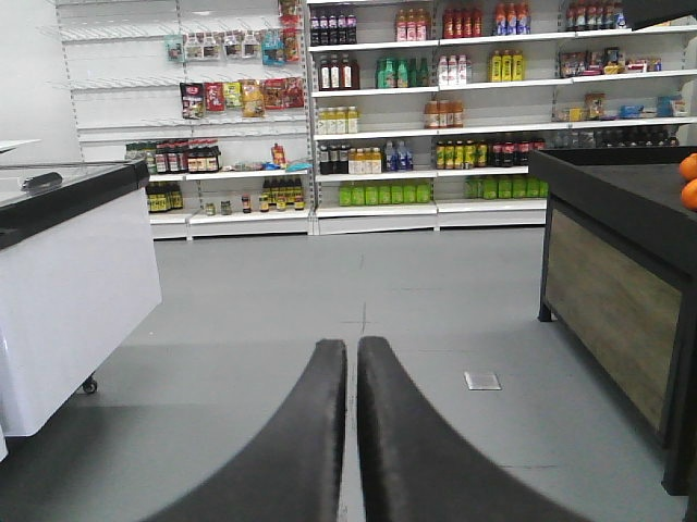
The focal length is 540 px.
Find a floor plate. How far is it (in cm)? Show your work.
Position in the image: (481, 381)
Edge pixels: (465, 380), (498, 380)
Apparent span = 498 - 465 = 33 px
Actual span ≈ 11.5 cm
Distance from the camera = focal length · actual span / apparent span = 540 · 11.5 / 33 = 188.2 cm
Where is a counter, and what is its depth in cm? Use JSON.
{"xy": [610, 283], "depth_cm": 166.9}
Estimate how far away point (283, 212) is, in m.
3.982
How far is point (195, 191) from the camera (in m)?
4.187
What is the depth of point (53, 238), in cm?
129.3
